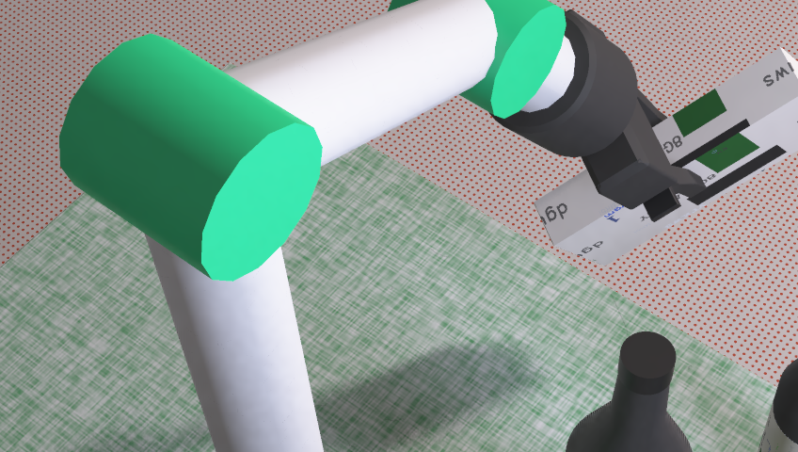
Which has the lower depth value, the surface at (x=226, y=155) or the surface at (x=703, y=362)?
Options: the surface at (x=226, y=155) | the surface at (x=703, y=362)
the surface at (x=226, y=155)
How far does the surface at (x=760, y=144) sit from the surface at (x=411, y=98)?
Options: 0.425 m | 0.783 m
0.425 m
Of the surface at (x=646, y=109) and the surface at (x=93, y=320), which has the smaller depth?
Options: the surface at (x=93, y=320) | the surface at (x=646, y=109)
the surface at (x=646, y=109)
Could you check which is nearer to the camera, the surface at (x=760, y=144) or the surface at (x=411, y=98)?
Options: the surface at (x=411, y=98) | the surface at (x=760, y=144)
the surface at (x=411, y=98)
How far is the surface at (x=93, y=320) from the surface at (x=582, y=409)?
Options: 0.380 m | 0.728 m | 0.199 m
0.380 m
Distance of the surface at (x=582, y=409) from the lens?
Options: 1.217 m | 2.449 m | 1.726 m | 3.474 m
1.217 m
